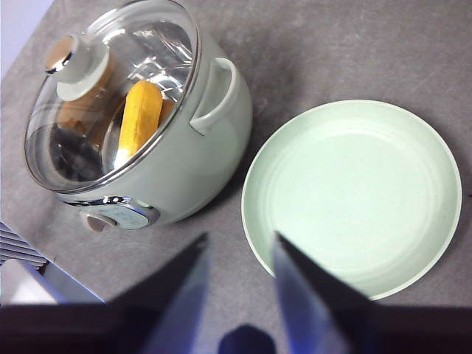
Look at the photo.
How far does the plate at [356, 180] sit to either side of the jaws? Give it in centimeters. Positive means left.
-11.5
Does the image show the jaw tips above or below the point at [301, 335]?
above
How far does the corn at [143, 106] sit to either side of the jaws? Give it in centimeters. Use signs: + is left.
+12.0
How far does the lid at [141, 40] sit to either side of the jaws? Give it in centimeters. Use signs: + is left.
+12.6
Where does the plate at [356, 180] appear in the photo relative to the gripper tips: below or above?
above
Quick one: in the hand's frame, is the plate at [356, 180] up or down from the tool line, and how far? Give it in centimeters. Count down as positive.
+5.2
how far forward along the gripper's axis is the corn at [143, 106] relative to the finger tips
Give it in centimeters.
29.7
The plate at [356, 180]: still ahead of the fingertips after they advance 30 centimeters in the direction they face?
no
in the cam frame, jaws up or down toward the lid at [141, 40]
up
